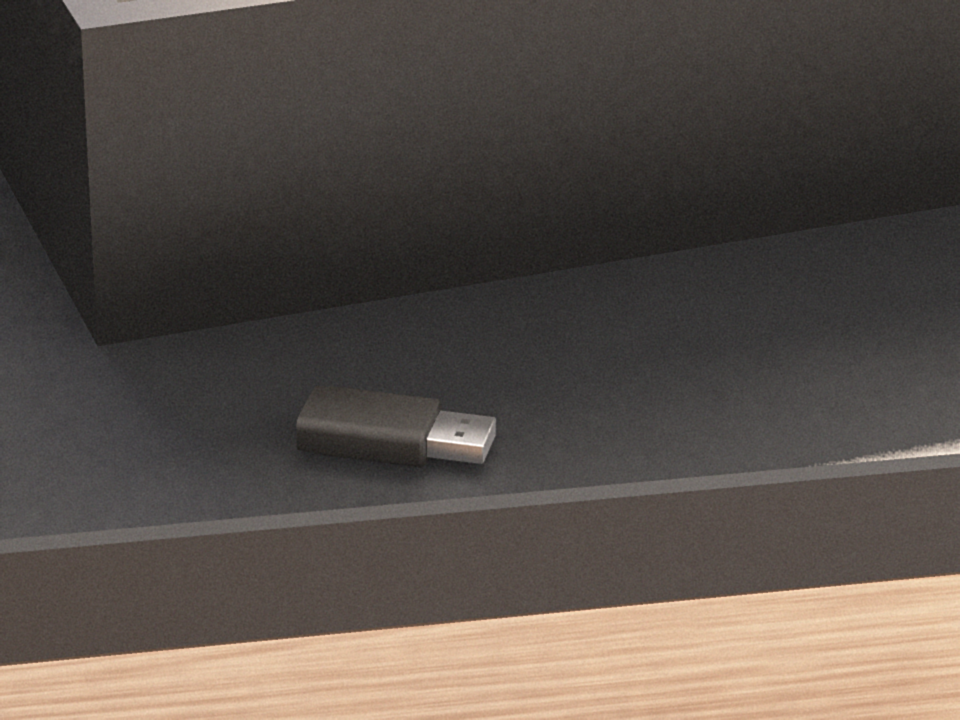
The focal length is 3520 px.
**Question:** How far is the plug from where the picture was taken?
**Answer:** ~28.3 inches.

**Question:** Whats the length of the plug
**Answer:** ~1.6 inches.

